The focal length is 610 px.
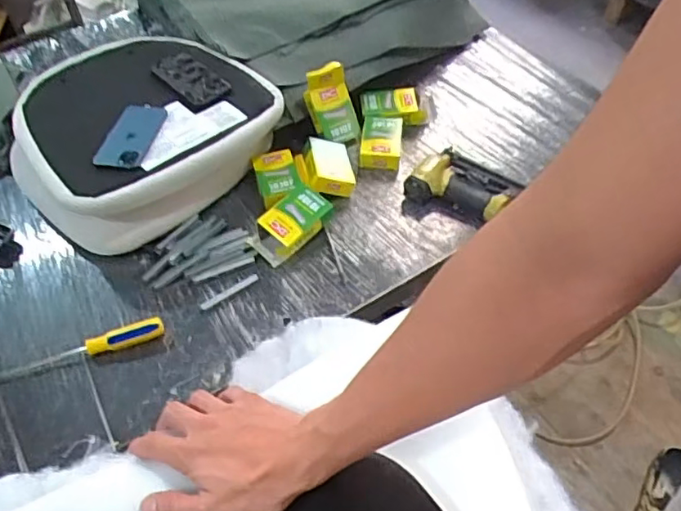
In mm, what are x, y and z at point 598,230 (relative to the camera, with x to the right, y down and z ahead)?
(105, -10, 249)

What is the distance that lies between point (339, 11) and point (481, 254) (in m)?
1.172

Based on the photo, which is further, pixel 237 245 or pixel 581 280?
pixel 237 245

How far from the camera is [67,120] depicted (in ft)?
3.399

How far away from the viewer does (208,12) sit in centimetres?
132.0

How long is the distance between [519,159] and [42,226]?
2.910ft

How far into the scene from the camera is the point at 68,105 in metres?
1.077

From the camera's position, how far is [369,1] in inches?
53.28

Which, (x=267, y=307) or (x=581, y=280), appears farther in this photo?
(x=267, y=307)

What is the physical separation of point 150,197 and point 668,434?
1224 mm

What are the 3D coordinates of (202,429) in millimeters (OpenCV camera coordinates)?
(-106, 134, 462)

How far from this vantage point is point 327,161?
1123 mm

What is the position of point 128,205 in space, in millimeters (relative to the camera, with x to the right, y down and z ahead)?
(-348, -82, 997)

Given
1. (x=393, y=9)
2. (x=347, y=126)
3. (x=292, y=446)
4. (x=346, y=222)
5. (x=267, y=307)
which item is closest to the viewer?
(x=292, y=446)

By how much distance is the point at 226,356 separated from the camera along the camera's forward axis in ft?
2.975

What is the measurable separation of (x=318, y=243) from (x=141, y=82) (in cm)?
45.6

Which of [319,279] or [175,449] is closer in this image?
[175,449]

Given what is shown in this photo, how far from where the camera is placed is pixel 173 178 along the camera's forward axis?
40.29 inches

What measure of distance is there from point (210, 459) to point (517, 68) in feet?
3.900

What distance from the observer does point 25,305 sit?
3.216ft

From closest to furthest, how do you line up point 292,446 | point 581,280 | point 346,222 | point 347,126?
point 581,280 → point 292,446 → point 346,222 → point 347,126

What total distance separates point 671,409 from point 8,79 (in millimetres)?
1665

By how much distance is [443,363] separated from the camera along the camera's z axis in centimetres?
32.7
